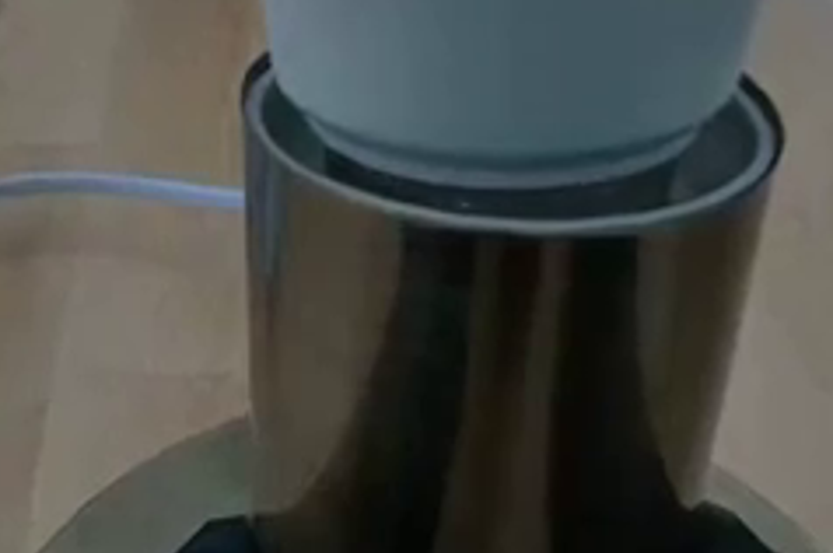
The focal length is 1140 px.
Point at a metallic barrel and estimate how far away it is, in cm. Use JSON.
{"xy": [491, 327], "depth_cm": 7.1}
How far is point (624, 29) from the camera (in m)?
0.064
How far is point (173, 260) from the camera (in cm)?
27.8
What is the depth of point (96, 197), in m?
0.298
